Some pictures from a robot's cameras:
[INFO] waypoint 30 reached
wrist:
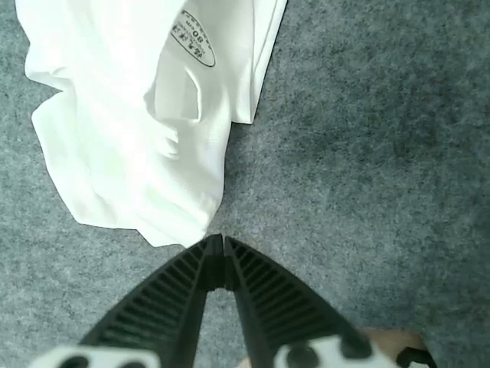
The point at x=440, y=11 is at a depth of 0.174 m.
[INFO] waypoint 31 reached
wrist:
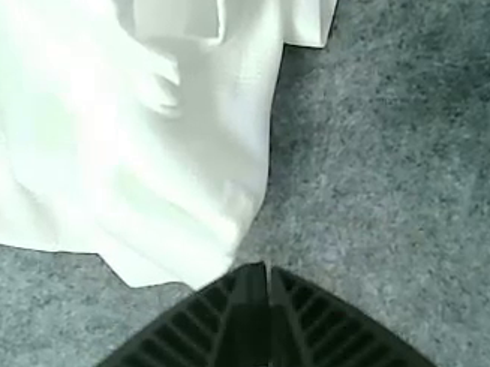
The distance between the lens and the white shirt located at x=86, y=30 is 0.142 m.
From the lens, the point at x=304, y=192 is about 0.201 m away.
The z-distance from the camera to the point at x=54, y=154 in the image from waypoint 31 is 0.162 m.
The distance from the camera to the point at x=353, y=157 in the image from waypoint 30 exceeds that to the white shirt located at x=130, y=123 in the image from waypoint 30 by 0.049 m.
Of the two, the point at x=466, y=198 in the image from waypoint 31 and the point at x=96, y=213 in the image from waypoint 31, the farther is the point at x=466, y=198 in the image from waypoint 31.
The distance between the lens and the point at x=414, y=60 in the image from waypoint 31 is 0.187 m.
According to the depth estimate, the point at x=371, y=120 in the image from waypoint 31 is 0.193 m from the camera.
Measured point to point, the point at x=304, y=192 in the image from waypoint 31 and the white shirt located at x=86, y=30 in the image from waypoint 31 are 0.085 m apart.
